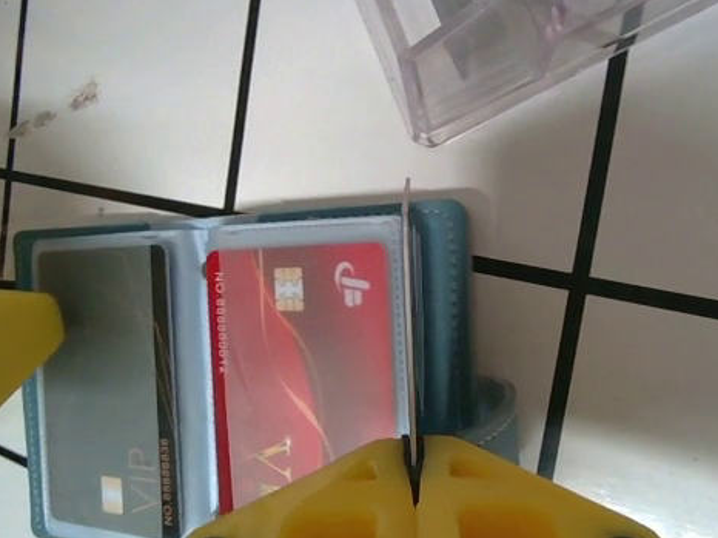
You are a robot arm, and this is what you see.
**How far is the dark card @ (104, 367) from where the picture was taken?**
Approx. 191 millimeters.

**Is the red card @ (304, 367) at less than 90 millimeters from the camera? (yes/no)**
No.

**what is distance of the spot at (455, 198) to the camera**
Approx. 146 millimeters.

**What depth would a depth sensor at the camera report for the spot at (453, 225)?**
Approx. 139 millimeters.

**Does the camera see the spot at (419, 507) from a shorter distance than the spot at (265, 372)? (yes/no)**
Yes.

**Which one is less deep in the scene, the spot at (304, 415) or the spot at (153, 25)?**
The spot at (304, 415).

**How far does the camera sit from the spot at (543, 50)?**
Approx. 133 millimeters.

